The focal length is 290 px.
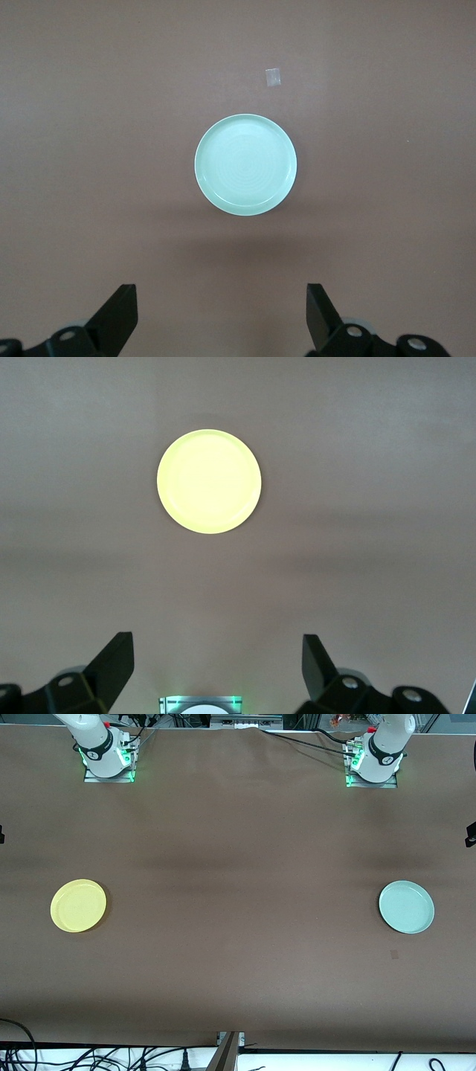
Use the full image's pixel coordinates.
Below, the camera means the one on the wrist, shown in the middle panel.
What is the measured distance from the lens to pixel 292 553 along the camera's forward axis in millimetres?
578

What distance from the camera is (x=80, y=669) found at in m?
0.64

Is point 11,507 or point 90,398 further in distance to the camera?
point 11,507

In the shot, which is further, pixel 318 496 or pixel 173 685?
pixel 173 685

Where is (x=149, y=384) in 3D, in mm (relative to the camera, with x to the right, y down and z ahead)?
(-150, -254, 476)

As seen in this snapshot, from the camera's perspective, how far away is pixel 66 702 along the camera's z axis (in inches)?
3.74

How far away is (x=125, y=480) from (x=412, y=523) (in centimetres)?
56.0

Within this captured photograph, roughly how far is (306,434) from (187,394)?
8.56 inches

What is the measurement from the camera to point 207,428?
1.646 feet

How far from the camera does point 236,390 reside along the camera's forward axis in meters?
0.49

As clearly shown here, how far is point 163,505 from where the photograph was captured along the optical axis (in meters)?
0.54

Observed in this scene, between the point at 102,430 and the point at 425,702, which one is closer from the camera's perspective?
the point at 425,702

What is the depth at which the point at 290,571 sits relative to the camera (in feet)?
1.93

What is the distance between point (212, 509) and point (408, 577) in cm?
43.8

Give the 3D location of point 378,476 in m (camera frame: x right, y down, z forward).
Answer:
(0.261, -0.114, 0.540)

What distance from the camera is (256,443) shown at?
0.51 meters

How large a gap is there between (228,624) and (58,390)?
533mm
